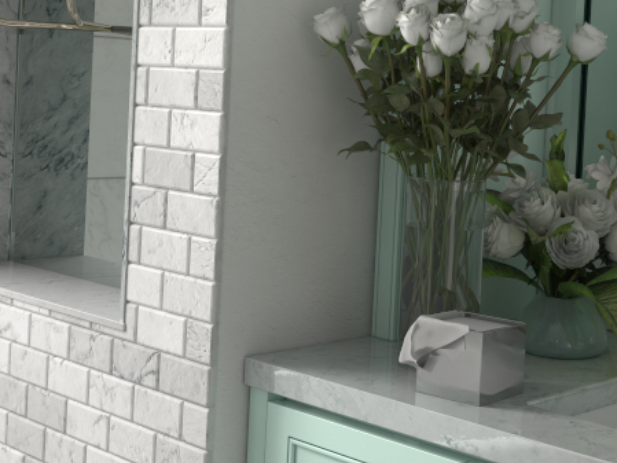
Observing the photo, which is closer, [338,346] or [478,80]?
[478,80]

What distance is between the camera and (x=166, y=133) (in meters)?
2.02

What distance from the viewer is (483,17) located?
1.78 meters

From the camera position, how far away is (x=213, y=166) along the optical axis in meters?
1.93

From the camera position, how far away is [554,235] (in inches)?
78.4

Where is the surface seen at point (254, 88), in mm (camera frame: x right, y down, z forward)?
(-86, -230, 1955)

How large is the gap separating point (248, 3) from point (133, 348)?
62 centimetres

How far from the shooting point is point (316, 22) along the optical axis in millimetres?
1950

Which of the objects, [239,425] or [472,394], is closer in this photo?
[472,394]

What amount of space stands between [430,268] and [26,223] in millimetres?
1121

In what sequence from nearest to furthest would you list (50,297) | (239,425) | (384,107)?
(384,107)
(239,425)
(50,297)

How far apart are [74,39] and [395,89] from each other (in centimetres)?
94

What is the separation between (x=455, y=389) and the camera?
177 cm

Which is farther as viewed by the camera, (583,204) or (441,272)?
(583,204)

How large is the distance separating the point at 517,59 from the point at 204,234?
1.86ft

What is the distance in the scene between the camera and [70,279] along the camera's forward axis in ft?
8.33

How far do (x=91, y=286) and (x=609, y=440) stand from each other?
121 centimetres

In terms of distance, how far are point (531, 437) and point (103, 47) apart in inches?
50.3

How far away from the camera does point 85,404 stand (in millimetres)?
2231

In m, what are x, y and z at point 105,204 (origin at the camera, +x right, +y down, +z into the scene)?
(-0.40, -0.06, 2.48)

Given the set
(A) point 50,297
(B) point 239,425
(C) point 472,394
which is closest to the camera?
(C) point 472,394

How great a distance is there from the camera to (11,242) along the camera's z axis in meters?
2.75

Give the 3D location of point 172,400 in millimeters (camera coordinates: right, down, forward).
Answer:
(-219, 272, 2036)
